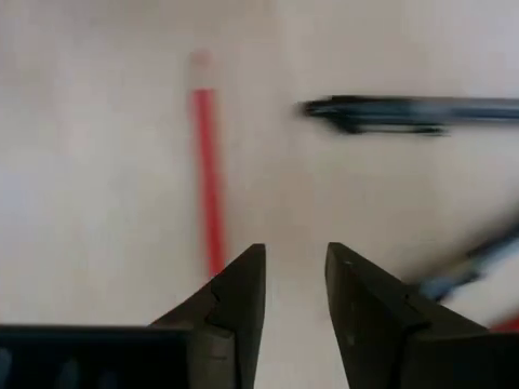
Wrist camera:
Assuming grippers parked at each side edge of the image and the closer one picks things up, will the left gripper pick up the black pen near (436, 111)?

no

If we want the red pencil near (205, 162) and the black pen near (436, 111) less likely to touch, which way should the black pen near (436, 111) be nudged sideways in the picture, right or left?

right

